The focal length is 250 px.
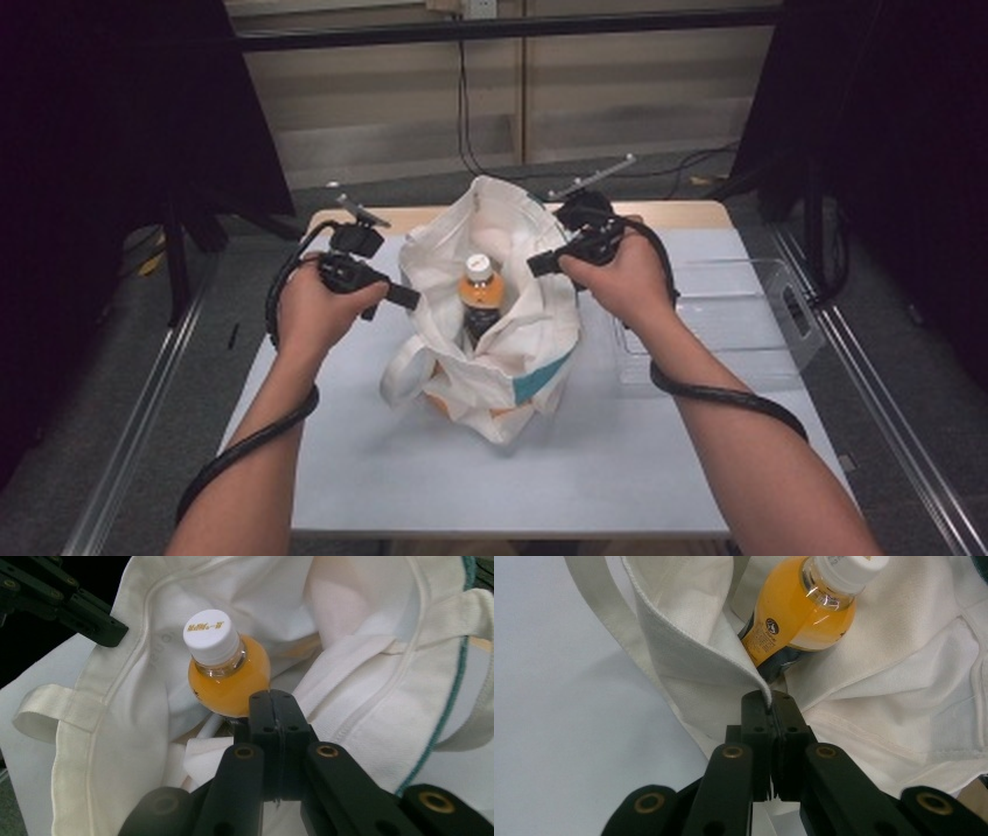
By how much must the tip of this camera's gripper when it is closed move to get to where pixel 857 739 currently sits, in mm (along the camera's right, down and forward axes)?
(97, 32, 118)

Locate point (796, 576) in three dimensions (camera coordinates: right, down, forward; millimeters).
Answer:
(30, -65, 138)

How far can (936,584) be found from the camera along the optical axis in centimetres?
16.3

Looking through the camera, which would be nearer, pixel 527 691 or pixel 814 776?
pixel 814 776

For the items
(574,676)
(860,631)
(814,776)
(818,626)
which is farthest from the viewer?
(574,676)

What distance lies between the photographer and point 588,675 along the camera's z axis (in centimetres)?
21.7

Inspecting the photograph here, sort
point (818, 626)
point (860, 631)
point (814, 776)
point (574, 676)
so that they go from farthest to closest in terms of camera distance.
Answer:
point (574, 676) → point (860, 631) → point (818, 626) → point (814, 776)

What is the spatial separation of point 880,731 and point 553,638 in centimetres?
30.3

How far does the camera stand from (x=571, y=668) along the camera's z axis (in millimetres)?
214

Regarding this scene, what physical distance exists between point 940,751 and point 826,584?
0.662 feet

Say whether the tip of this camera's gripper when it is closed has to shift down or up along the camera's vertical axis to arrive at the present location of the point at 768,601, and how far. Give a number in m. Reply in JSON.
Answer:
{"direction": "up", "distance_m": 0.063}

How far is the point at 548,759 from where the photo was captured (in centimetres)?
19.4

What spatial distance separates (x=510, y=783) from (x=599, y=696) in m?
0.086

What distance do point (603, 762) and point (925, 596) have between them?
0.869 ft

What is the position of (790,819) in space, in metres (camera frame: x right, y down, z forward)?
(0.047, 0.118, 0.242)

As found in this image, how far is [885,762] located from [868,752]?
0.066 ft

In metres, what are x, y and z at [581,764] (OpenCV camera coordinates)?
(-0.127, 0.054, 0.200)

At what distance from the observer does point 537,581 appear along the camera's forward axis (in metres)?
0.224

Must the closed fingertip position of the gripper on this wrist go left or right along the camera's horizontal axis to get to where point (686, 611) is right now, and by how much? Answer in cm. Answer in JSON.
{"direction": "left", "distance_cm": 3.7}

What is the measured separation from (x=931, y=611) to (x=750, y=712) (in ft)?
0.505

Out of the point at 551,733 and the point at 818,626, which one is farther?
the point at 551,733

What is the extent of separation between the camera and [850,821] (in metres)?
0.050

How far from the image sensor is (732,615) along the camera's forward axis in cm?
26.2

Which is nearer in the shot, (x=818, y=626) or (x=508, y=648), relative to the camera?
(x=818, y=626)

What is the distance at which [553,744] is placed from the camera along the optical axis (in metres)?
0.198

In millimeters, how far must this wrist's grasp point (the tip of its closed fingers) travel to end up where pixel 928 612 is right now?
139

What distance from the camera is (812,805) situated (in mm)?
72
